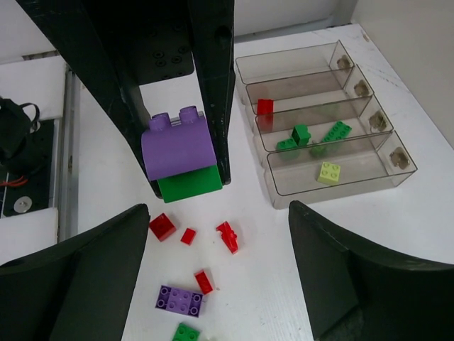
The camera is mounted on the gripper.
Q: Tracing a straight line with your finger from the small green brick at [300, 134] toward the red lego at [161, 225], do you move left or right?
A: Left.
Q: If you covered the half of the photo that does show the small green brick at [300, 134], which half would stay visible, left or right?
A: Left.
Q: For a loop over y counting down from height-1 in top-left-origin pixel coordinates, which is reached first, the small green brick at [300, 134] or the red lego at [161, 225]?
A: The red lego.
